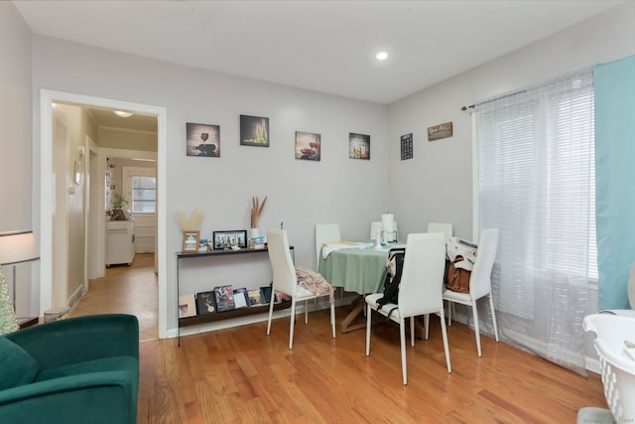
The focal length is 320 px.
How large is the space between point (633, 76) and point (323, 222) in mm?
2862

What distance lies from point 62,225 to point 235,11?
304cm

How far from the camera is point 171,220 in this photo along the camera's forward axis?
302 centimetres

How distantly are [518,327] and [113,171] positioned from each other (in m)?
9.06

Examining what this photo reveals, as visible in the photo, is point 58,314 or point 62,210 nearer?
point 58,314

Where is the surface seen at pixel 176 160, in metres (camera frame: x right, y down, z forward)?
(-1.36, -0.50, 3.04)

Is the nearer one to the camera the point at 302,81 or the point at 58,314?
the point at 58,314

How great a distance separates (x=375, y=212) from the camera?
13.9 ft

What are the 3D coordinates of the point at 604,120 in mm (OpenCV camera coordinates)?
(2012, -639, 2209)

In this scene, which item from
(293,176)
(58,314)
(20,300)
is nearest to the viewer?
(58,314)

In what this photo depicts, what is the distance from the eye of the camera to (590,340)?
2.25m

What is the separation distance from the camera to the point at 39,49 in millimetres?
2533

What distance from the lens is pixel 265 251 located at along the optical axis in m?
3.32

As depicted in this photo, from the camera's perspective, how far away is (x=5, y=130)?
6.77 ft

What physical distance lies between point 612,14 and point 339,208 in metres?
2.84

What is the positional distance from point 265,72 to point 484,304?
3174 millimetres

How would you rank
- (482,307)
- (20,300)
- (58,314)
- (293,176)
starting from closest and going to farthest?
(58,314)
(20,300)
(482,307)
(293,176)

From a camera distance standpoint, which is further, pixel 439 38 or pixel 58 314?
pixel 439 38

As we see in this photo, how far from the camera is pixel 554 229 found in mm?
2521

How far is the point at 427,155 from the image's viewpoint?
3705 mm

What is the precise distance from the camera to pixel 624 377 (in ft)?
2.65

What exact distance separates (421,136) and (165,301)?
330cm

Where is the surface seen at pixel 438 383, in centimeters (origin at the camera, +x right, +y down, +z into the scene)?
(84, 119, 219)
